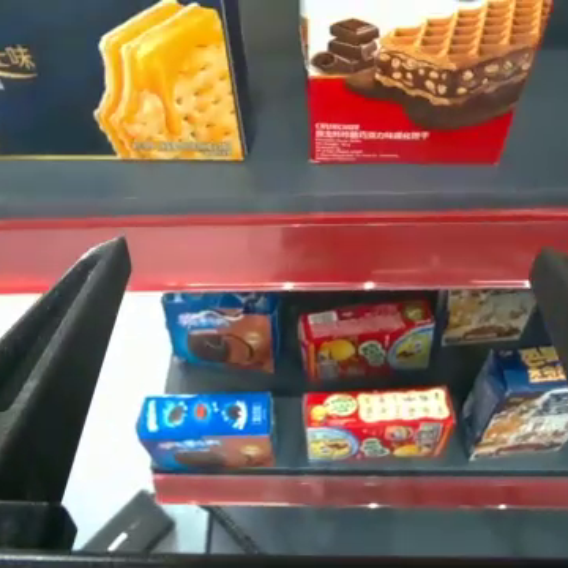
**Which side is the wafer box at 59,78 on compared to the cracker box at 371,425 in the image, right or left?
Options: left | right**
left

**Seen from the camera, does the wafer box at 59,78 appear closer or farther than the cracker box at 371,425?
Options: closer | farther**
closer

**Down or up in the picture: which way must the cracker box at 371,425 go to end up at the wafer box at 59,78?
Options: up | down**
up

